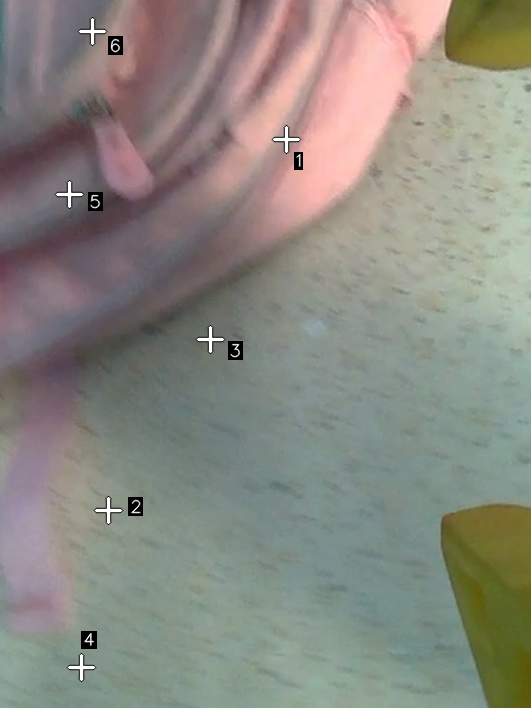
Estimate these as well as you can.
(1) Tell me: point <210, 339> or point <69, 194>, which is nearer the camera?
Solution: Point <69, 194>.
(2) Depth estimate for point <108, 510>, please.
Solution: Approximately 10.4 in.
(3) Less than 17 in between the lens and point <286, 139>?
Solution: Yes.
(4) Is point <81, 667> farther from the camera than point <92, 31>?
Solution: Yes.
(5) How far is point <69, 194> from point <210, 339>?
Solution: Approximately 3.4 in.
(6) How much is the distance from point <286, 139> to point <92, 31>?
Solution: Approximately 2.8 in.
